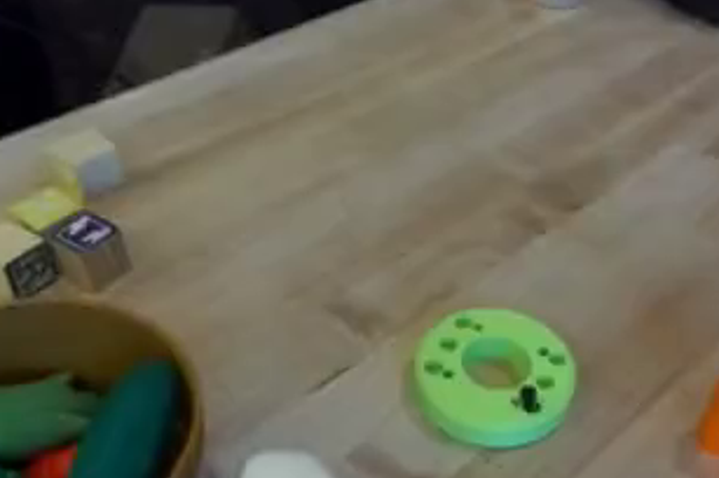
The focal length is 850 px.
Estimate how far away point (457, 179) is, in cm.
61.7
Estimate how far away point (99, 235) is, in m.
0.498
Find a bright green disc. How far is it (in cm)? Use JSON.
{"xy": [495, 364], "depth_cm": 49.2}
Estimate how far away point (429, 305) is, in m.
0.527
